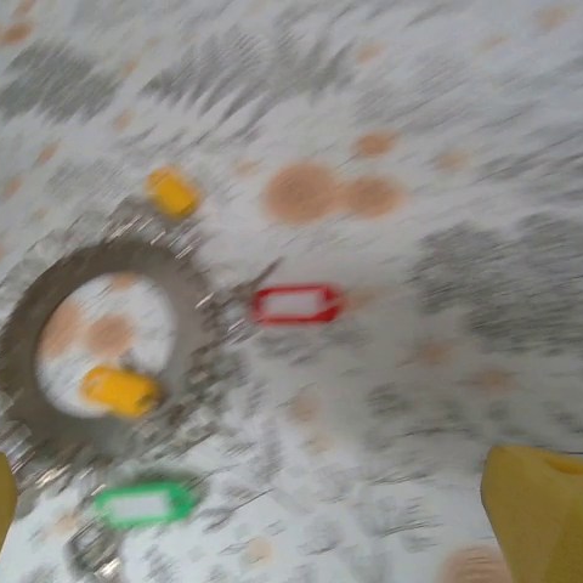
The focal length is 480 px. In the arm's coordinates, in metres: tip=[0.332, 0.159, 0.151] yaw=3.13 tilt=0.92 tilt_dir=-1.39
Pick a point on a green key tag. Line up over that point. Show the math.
Green key tag: at (146, 504)
Going straight down, the gripper lands at: (322, 499)
Gap right in the image: about -0.083 m
Gap up in the image: about 0.000 m
Image right, in the arm's axes = (cos(yaw), sin(yaw)) = (cos(3.13), sin(3.13)) = (-1.000, 0.012)
Image up, in the arm's axes = (-sin(yaw), cos(yaw)) = (-0.012, -1.000)
Move = gap right * image right + gap up * image up = -0.083 * (-1.000, 0.012) + 0.000 * (-0.012, -1.000) = (0.083, -0.001) m
New position = tip + move = (0.332, 0.159) + (0.083, -0.001) = (0.415, 0.158) m
Distance to move = sqrt(0.083^2 + (-0.001)^2) = 0.083 m
Lined up before the move (within 0.02 m)? 0.083 >= 0.02, so no
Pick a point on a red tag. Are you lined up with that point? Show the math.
Red tag: at (313, 303)
Going straight down, the gripper lands at: (322, 499)
Gap right in the image: about 0.004 m
Gap up in the image: about 0.098 m
Image right, in the arm's axes = (cos(yaw), sin(yaw)) = (cos(3.13), sin(3.13)) = (-1.000, 0.012)
Image up, in the arm's axes = (-sin(yaw), cos(yaw)) = (-0.012, -1.000)
Move = gap right * image right + gap up * image up = 0.004 * (-1.000, 0.012) + 0.098 * (-0.012, -1.000) = (-0.005, -0.098) m
New position = tip + move = (0.332, 0.159) + (-0.005, -0.098) = (0.327, 0.061) m
Distance to move = sqrt((-0.005)^2 + (-0.098)^2) = 0.098 m
Lined up (within 0.02 m)? 0.098 >= 0.02, so no
